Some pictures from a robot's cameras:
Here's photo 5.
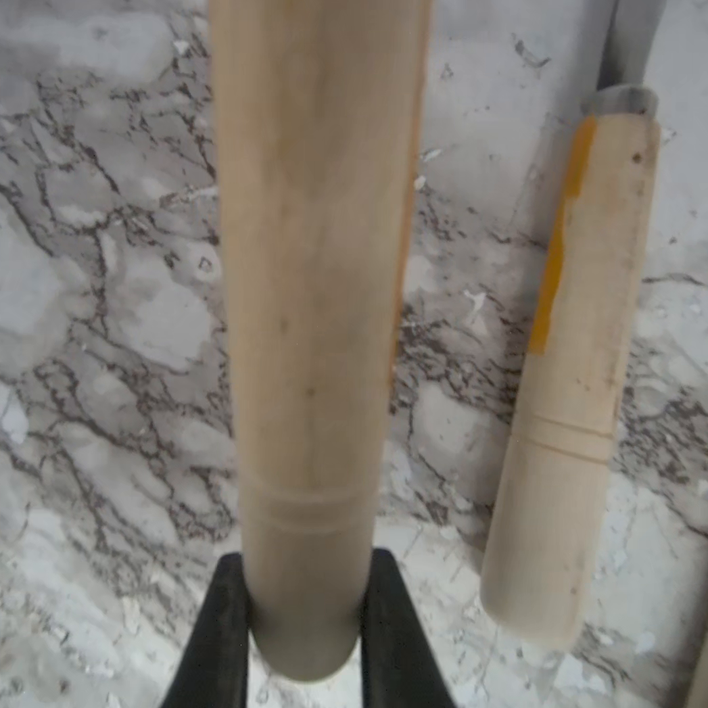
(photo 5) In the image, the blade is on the right.
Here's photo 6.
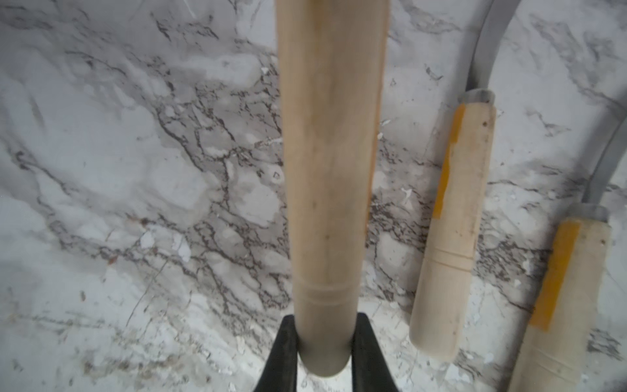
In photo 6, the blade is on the right.
